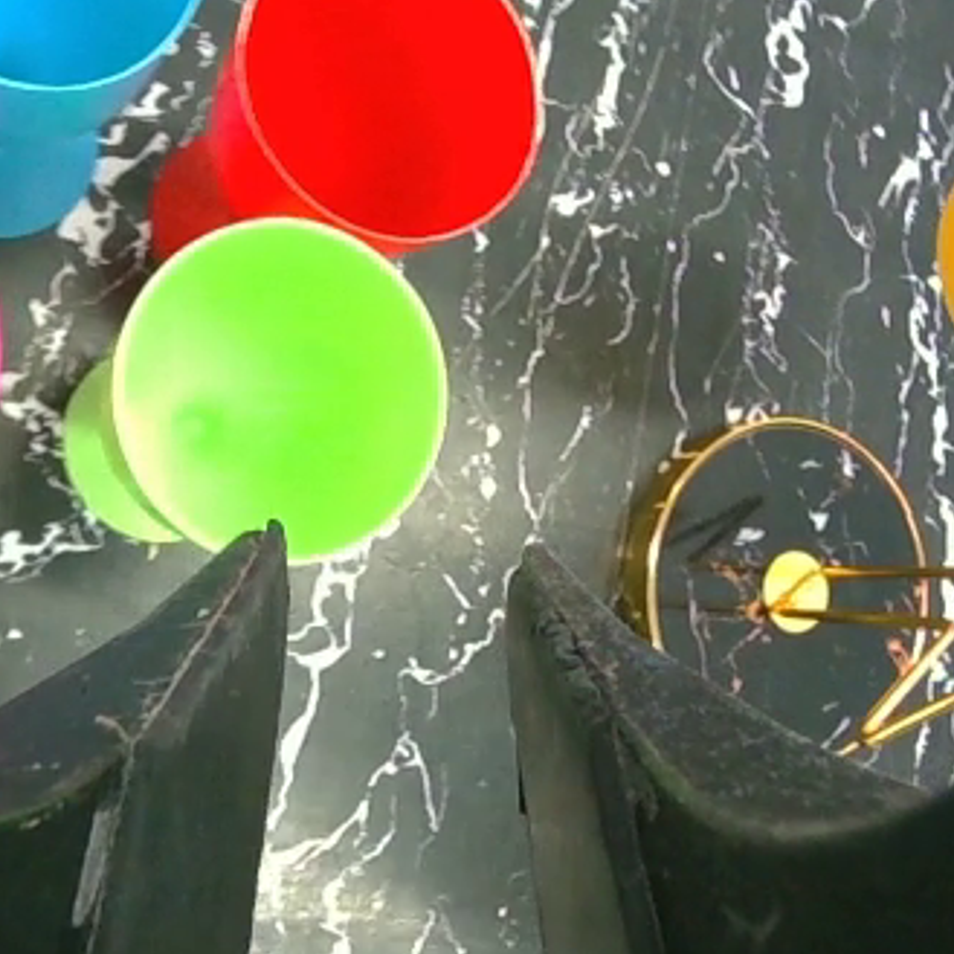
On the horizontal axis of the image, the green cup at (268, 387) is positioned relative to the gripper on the left.
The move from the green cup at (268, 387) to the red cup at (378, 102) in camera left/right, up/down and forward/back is 0.033 m to the right, 0.090 m up and 0.011 m forward.
